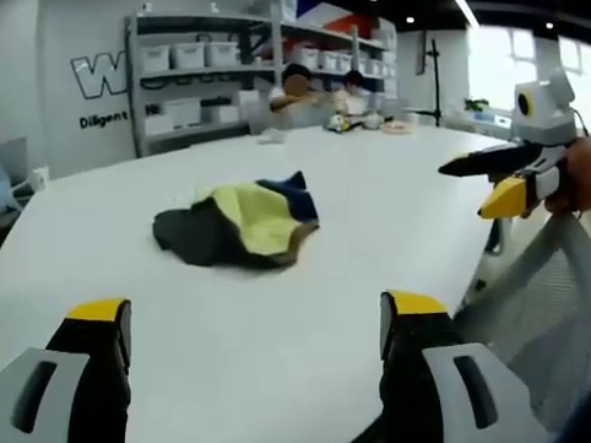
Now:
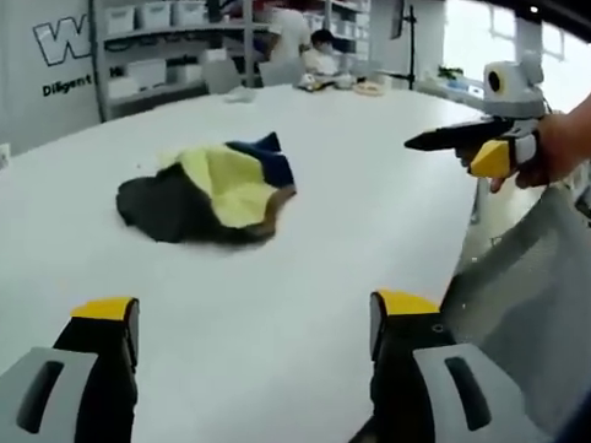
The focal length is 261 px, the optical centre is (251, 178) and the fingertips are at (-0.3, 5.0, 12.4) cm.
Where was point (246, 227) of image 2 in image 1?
[271, 255]
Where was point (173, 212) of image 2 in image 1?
[205, 240]
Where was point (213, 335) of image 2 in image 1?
[234, 345]
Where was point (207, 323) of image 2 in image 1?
[230, 335]
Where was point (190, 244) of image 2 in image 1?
[220, 268]
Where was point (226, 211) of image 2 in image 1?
[253, 241]
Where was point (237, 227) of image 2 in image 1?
[263, 255]
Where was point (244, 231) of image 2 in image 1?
[269, 258]
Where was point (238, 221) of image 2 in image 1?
[264, 249]
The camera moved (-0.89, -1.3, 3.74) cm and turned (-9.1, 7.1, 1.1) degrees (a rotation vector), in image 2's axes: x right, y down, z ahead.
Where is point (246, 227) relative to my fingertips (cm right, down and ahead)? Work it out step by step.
Same point in image 1: (271, 255)
Lens distortion: too large to triangulate
Estimated depth ≈ 34.8 cm
Right of the camera = (x - centre x) · depth / focal length = (246 - 251) · 34.8 / 261 = -0.7 cm
Down from the camera = (y - centre y) · depth / focal length = (227 - 178) · 34.8 / 261 = 6.5 cm
Offset = (right, down, depth) - fingertips = (-0.7, 6.5, 34.8) - (-0.3, 5.0, 12.4) = (-0.4, 1.5, 22.4) cm
Between the fingers? no
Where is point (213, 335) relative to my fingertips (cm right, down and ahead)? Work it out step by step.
Same point in image 1: (234, 345)
Lens distortion: too large to triangulate
Estimated depth ≈ 21.3 cm
Right of the camera ≈ -3.5 cm
Down from the camera ≈ 14.9 cm
Offset = (right, down, depth) - fingertips = (-3.5, 14.9, 21.3) - (-0.3, 5.0, 12.4) = (-3.2, 9.9, 8.9) cm
Between the fingers? no
